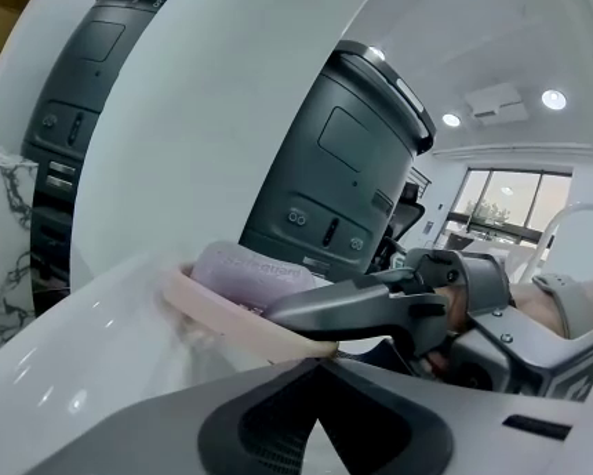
How far does the surface at <137, 202> lie from the point of view of this shot? Round it. 20 cm
Depth-wise, how much farther is the surface at <313, 129> than the surface at <135, 165>? Round it. 31 cm
Give the depth of the surface at <317, 101> relative to the camera. Round it. 48 cm
What depth does the camera see the surface at <126, 187> at? Round it. 19 cm
Is the surface at <259, 102> less than 40 cm from the camera? yep
